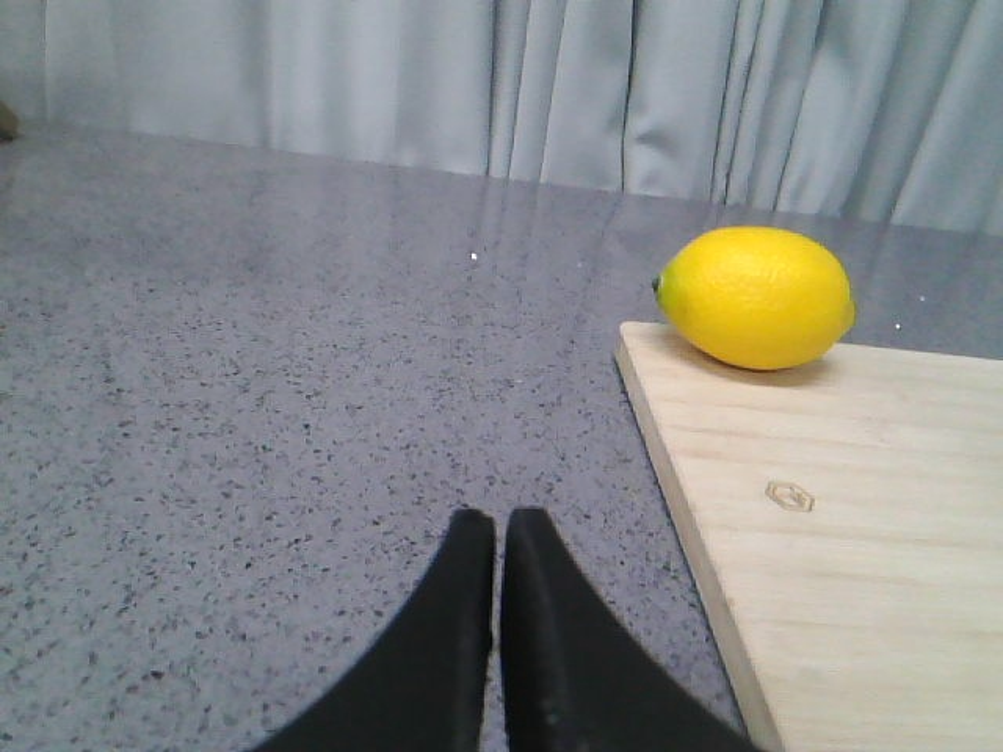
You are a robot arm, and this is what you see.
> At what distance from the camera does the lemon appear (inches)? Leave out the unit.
13.1
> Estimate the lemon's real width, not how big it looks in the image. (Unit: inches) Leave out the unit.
3.4
